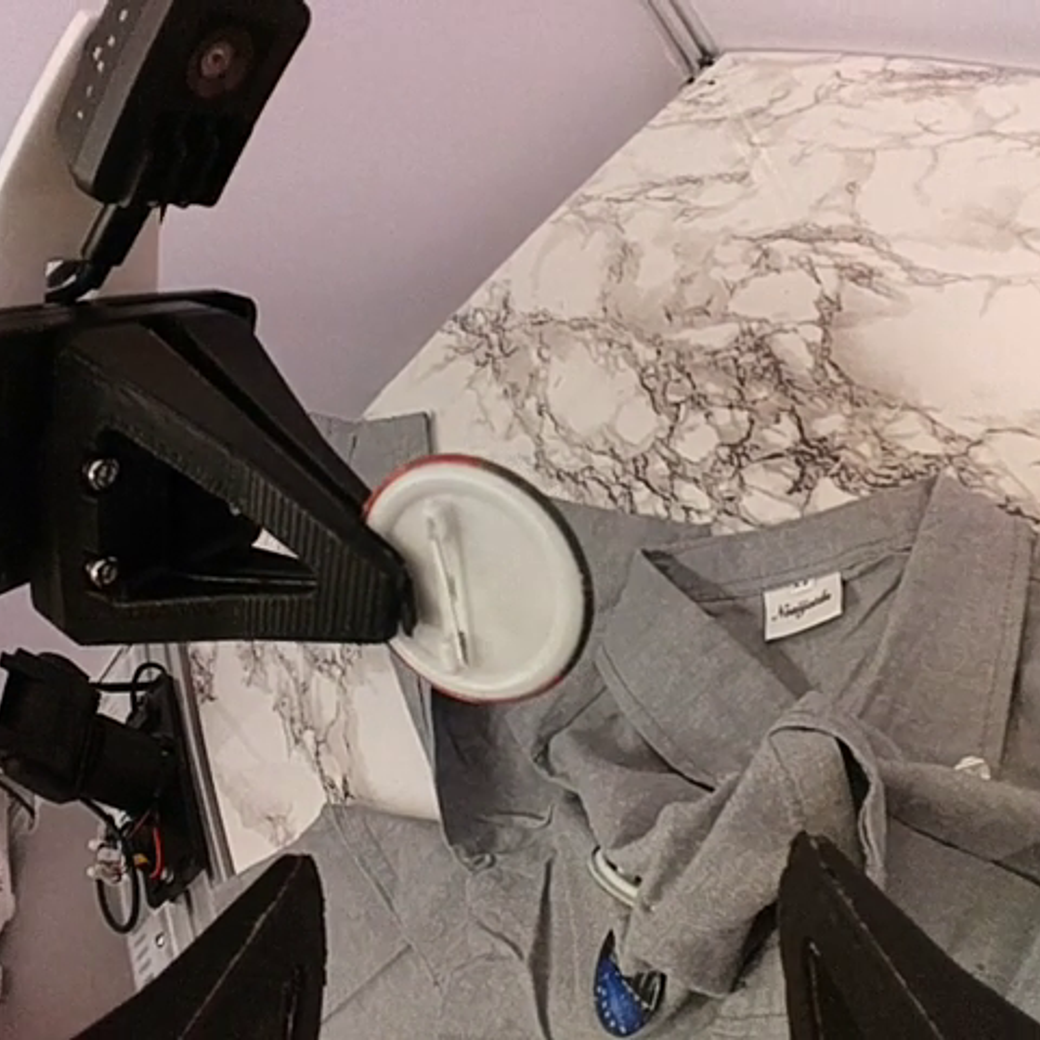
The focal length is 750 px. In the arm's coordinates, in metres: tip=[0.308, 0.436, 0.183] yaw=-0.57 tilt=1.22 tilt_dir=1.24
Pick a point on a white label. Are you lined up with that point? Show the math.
White label: at (802, 605)
Where the gripper would land, going straight down: (731, 932)
Offset right in the image ≈ 0.013 m
Offset up in the image ≈ 0.126 m
Image right, in the arm's axes = (cos(yaw), sin(yaw)) = (cos(-0.57), sin(-0.57)) = (0.842, -0.540)
Image up, in the arm's axes = (-sin(yaw), cos(yaw)) = (0.540, 0.842)
Move = offset right × image right + offset up × image up = 0.013 × (0.842, -0.540) + 0.126 × (0.540, 0.842) = (0.079, 0.099) m
Target = tip + move = (0.308, 0.436) + (0.079, 0.099) = (0.387, 0.535) m
Length of the move = √(0.079² + 0.099²) = 0.127 m
Lined up (within 0.02 m)? 0.127 ≥ 0.02, so no
